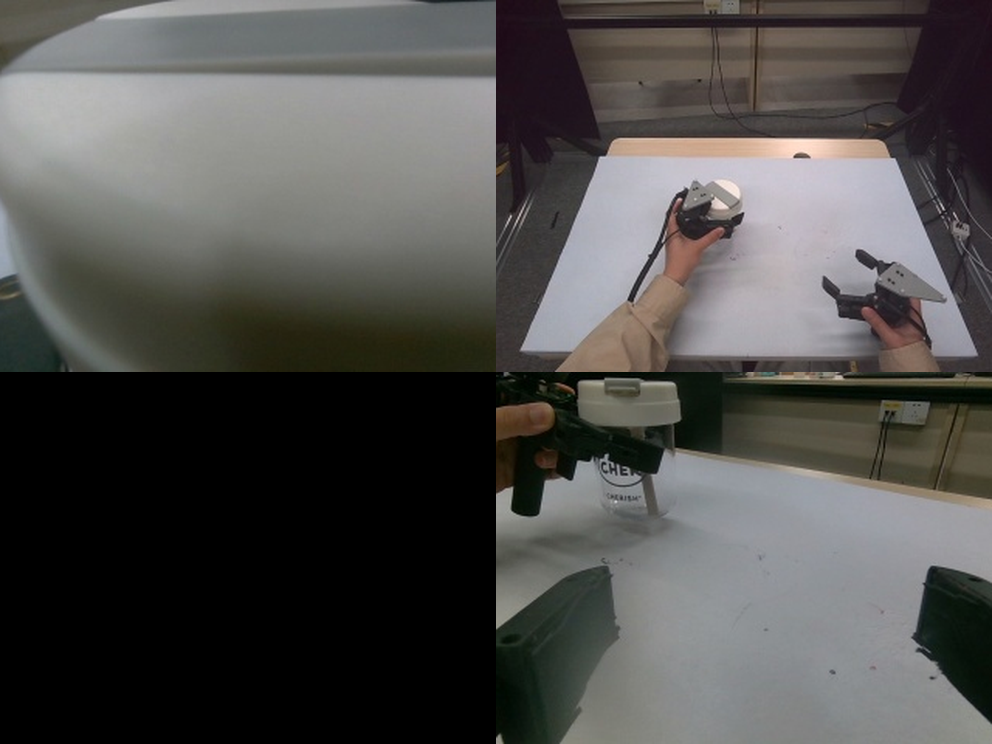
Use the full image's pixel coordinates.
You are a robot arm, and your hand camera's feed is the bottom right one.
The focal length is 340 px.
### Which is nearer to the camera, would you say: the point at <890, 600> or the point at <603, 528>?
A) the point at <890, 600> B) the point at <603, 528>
A)

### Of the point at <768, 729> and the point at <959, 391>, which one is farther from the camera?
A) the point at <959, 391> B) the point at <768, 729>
A)

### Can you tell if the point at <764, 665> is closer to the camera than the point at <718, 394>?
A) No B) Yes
B)

